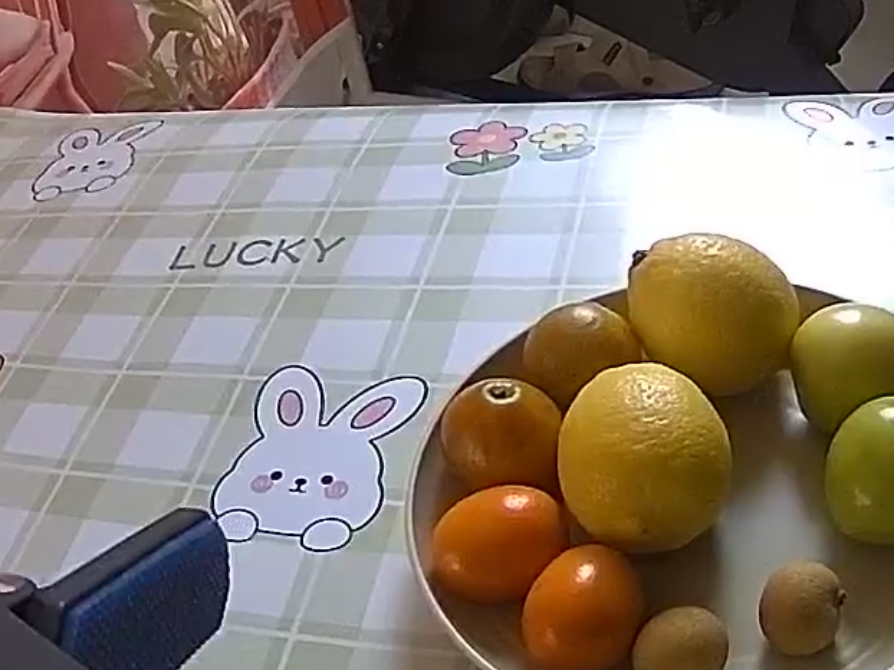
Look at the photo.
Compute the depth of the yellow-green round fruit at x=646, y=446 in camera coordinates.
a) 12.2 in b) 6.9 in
a
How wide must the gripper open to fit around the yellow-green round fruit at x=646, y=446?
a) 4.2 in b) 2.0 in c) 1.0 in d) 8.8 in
b
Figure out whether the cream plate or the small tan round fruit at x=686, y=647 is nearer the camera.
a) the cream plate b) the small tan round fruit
b
